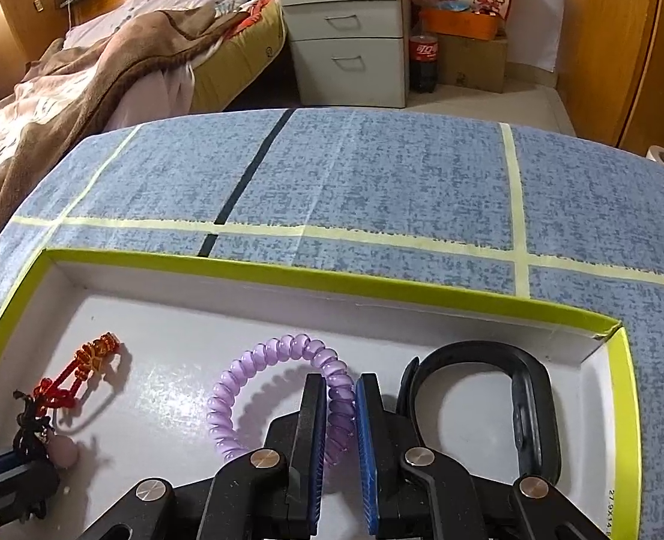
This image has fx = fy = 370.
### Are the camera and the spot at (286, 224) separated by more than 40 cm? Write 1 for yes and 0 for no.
0

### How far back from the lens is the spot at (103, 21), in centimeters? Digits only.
122.7

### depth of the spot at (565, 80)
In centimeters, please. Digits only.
110.0

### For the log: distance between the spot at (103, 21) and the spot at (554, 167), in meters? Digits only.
1.983

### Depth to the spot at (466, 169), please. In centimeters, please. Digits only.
19.4

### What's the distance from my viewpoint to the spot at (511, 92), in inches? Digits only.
48.8

